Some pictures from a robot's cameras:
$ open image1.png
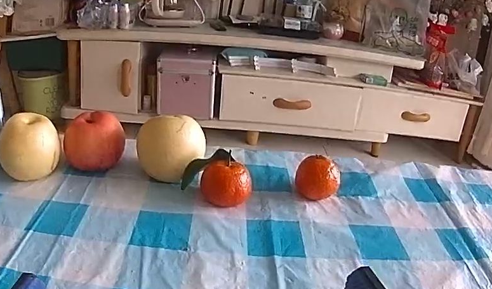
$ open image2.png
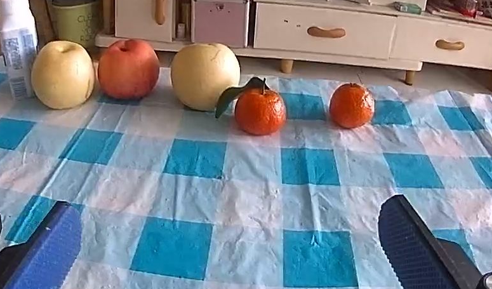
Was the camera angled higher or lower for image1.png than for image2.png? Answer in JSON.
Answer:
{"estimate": "higher"}
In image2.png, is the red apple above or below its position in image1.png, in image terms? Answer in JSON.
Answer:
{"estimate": "above"}
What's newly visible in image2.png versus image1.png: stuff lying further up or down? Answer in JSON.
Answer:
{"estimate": "down"}
